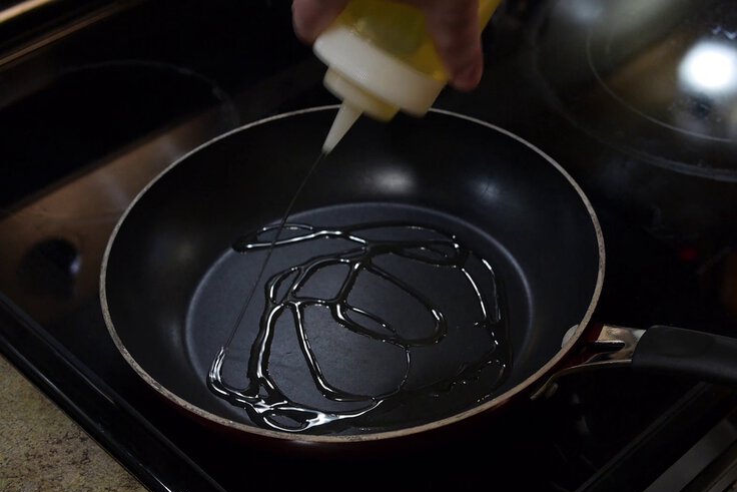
the black pan interior or the pan rim nearer to camera
Reply in plain English.
The pan rim.
Tell which is farther away: the spot at (387, 35) or the spot at (420, 218). Reply in plain English.
That would be the spot at (420, 218).
What distance is the spot at (369, 331) from the camera at? Reply in plain English.
Estimated at 0.696 meters.
I want to know how far the spot at (609, 413) is from the camera. Reply in plain English.
It's roughly 0.634 meters from the lens.
